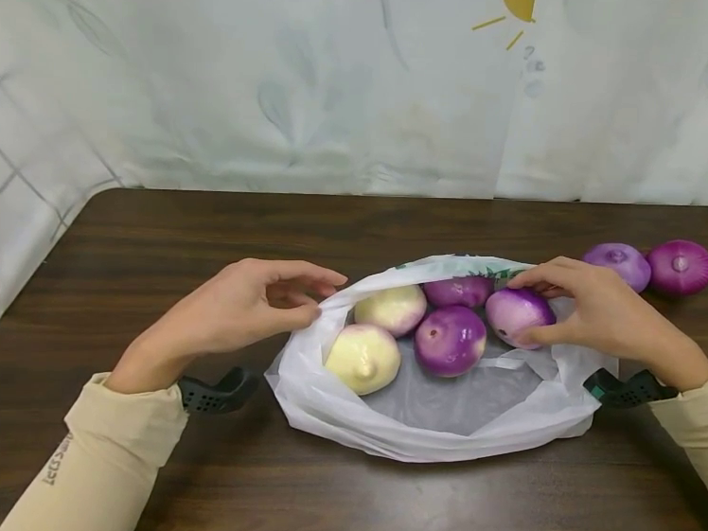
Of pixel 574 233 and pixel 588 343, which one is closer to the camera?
pixel 588 343

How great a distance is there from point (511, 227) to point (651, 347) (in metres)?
0.30

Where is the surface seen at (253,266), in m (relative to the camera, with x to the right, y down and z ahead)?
(-0.078, 0.001, 0.373)

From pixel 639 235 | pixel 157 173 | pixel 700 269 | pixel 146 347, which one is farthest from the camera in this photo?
pixel 157 173

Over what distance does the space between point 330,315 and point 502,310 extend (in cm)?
16.7

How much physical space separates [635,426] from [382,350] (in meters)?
0.27

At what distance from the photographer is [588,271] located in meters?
0.36

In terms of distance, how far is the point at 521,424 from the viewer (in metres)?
0.34

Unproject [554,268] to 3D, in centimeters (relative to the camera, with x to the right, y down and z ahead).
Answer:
(18.5, 0.2, 38.2)

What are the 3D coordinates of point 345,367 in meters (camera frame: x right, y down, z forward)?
(-0.007, 0.102, 0.398)

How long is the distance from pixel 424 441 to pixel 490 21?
0.43 metres

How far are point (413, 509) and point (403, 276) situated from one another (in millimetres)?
229

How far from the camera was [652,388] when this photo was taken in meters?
0.32

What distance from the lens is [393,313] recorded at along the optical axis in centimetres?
44.5

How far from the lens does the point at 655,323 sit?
0.32 metres

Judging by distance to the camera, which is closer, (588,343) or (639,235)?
(588,343)

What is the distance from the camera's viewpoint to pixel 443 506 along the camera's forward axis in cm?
36.6

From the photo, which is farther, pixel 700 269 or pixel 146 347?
pixel 700 269

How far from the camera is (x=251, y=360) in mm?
484

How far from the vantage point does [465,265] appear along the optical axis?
42.7 centimetres

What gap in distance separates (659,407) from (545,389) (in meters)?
0.10

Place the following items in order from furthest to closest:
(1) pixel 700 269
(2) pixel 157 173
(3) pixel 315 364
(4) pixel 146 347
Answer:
1. (2) pixel 157 173
2. (1) pixel 700 269
3. (3) pixel 315 364
4. (4) pixel 146 347

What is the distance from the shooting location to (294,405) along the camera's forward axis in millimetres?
376
